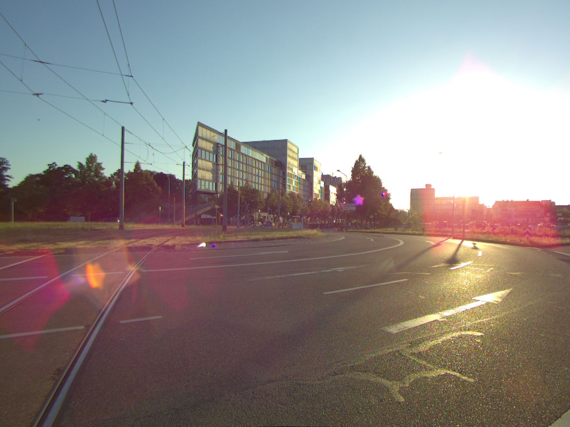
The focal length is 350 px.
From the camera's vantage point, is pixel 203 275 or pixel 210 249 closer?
pixel 203 275

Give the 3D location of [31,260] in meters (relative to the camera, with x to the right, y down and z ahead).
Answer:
(-7.08, 1.26, 9.98)

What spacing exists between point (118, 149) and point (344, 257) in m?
25.3

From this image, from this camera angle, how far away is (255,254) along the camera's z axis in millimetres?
12899

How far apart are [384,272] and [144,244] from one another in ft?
33.9

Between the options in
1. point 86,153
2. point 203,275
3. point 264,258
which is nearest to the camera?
point 203,275

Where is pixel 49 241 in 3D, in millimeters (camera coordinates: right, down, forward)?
(-10093, 1160, 15332)

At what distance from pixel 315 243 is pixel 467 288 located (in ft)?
37.6

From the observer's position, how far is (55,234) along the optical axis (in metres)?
19.5

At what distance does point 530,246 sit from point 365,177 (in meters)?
48.3

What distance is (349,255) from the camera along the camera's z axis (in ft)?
43.9

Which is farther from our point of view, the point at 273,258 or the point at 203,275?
the point at 273,258

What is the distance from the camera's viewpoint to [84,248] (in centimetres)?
1324

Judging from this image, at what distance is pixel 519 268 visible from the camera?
11.2m

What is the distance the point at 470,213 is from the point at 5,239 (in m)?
40.7

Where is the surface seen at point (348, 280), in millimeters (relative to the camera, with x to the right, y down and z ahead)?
(1524, 1536, 8369)

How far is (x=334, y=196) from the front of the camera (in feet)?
251

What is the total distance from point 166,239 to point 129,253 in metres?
5.75

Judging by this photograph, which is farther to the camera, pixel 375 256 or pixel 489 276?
pixel 375 256

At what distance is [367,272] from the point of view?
9.49 metres

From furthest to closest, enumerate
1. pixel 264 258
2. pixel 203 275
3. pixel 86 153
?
pixel 86 153, pixel 264 258, pixel 203 275

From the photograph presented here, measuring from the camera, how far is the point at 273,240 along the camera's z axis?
18932 millimetres

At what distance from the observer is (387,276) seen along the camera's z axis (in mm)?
8904
